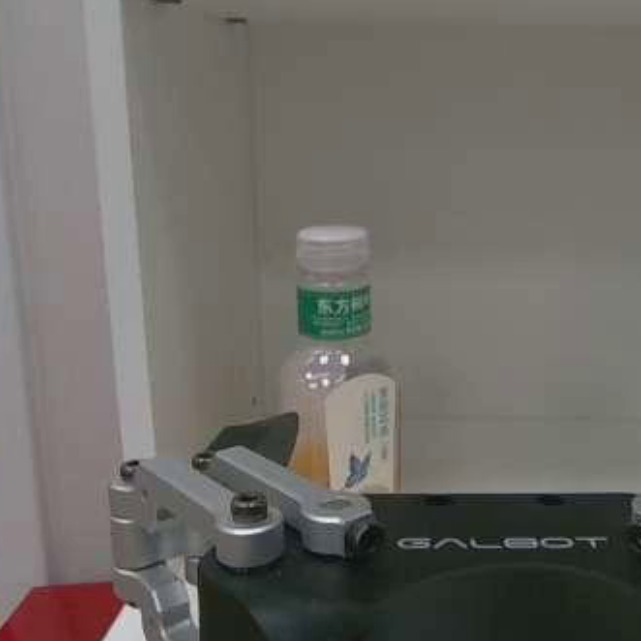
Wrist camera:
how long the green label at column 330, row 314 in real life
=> 39 mm.
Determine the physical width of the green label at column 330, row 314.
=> 26 mm.
